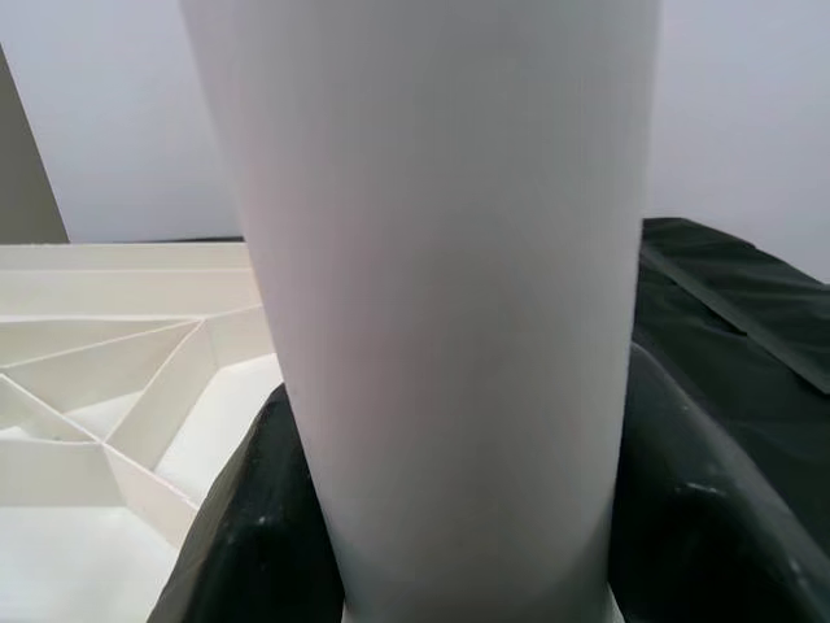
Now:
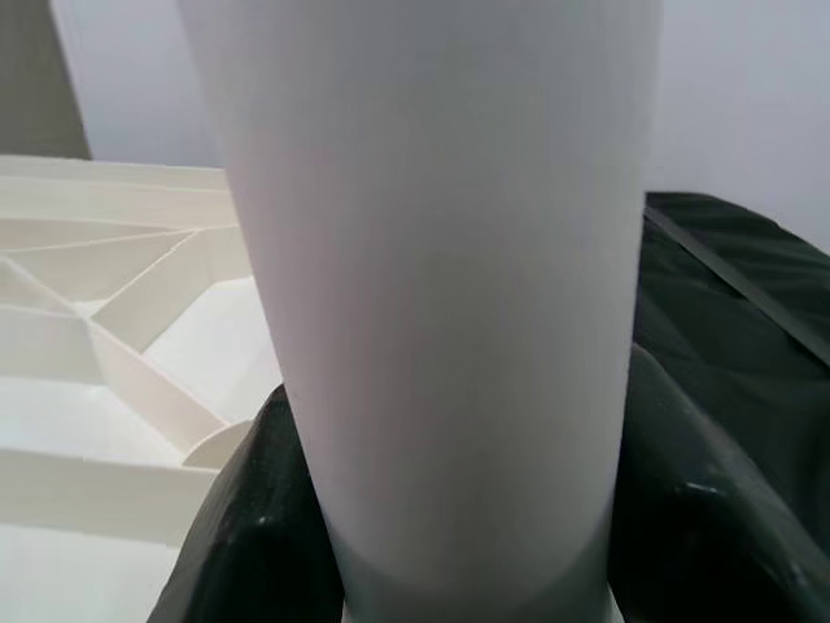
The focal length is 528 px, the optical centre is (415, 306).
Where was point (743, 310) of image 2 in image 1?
[745, 349]
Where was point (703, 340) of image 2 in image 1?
[715, 389]
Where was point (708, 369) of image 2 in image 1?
[728, 423]
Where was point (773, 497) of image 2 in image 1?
on the gripper
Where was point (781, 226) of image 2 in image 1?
[759, 248]
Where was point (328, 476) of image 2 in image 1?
on the gripper
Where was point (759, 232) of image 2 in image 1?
[741, 257]
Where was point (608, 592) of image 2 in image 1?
on the gripper
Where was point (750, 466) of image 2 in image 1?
on the gripper
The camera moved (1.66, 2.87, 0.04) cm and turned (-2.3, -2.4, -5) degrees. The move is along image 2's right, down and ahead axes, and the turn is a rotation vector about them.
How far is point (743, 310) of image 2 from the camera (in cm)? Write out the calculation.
Match in image 1: (745, 349)
Lens distortion: small
Corrected for the turn = (745, 349) rotated by (2.3, 2.4, 5) degrees = (771, 359)
Shift in y = 359 - 310 = 49 px
Pixels from centre = 359 - 306 = 53 px
Depth = (focal length * move down - pixels from centre * move ahead) / shift = (528 * 2.87 - 53 * 0.04) / 49 = (1515.36 - 2.12) / 49 = 1513.24 / 49 = 30.9 cm
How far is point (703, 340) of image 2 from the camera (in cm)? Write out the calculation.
Match in image 1: (715, 389)
Lens distortion: small
Corrected for the turn = (715, 389) rotated by (2.3, 2.4, 5) degrees = (735, 396)
Shift in y = 396 - 340 = 56 px
Pixels from centre = 396 - 306 = 90 px
Depth = (focal length * move down - pixels from centre * move ahead) / shift = (528 * 2.87 - 90 * 0.04) / 56 = (1515.36 - 3.6) / 56 = 1511.76 / 56 = 27.0 cm
